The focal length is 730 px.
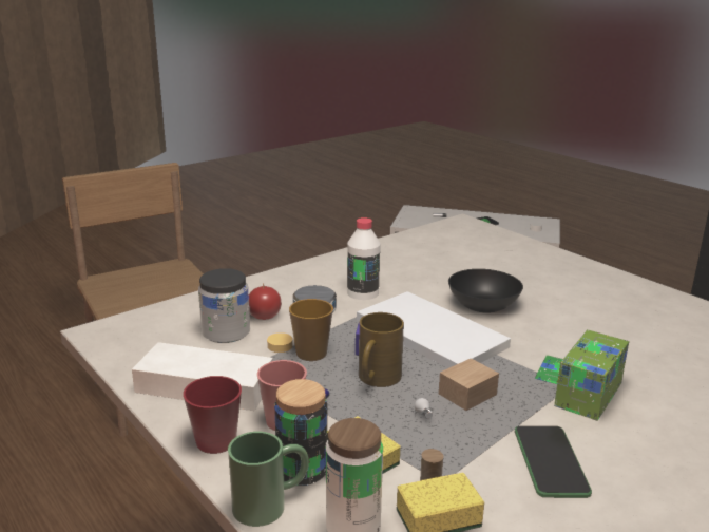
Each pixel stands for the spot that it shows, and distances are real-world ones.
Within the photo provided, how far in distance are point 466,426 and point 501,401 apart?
0.09 metres

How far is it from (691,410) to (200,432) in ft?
2.44

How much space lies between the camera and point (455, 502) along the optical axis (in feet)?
2.90

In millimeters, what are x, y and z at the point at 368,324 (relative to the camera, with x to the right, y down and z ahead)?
(23, 97, 1209)

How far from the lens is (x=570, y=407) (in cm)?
112.9

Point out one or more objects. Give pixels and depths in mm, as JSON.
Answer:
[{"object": "jar", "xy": [353, 476], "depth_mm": 823}, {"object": "box", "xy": [591, 374], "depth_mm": 1091}, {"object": "mug", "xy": [380, 349], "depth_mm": 1157}]

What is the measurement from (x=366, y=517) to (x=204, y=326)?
567 mm

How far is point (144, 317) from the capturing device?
139.7 centimetres

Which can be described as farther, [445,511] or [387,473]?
[387,473]

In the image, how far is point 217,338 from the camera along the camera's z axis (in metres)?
1.30

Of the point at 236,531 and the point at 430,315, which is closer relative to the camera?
the point at 236,531

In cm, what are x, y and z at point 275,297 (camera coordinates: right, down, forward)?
(-14.8, 5.9, 137.4)

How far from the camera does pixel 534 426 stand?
3.547ft

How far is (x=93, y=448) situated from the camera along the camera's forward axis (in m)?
2.52

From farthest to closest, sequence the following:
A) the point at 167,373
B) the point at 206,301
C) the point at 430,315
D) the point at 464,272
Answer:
the point at 464,272
the point at 430,315
the point at 206,301
the point at 167,373

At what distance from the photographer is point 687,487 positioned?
0.98 m

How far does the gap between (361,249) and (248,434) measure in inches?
23.40

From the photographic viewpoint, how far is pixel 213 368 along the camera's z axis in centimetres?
114.4
